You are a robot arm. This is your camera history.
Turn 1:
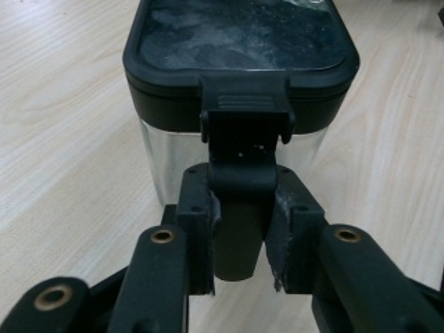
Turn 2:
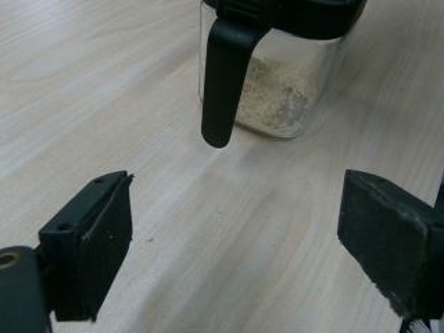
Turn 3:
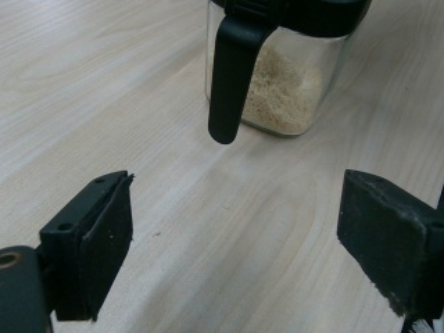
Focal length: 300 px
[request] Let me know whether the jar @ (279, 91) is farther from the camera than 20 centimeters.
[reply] No.
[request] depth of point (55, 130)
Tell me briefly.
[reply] Along the camera's viewing axis, point (55, 130) is 17.5 centimeters out.
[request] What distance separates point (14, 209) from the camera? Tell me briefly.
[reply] The range from the camera to point (14, 209) is 14.3 centimeters.
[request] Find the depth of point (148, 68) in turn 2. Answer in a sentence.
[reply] The range from the camera to point (148, 68) in turn 2 is 21.6 centimeters.
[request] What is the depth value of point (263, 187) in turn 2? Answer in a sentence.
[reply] Along the camera's viewing axis, point (263, 187) in turn 2 is 16.1 centimeters out.
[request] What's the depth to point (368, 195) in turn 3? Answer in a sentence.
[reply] From where the picture was taken, point (368, 195) in turn 3 is about 8.4 centimeters away.
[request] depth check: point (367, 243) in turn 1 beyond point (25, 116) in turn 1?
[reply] No.
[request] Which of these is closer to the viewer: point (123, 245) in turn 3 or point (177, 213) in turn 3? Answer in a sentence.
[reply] Between point (123, 245) in turn 3 and point (177, 213) in turn 3, the lens is nearest to point (123, 245) in turn 3.
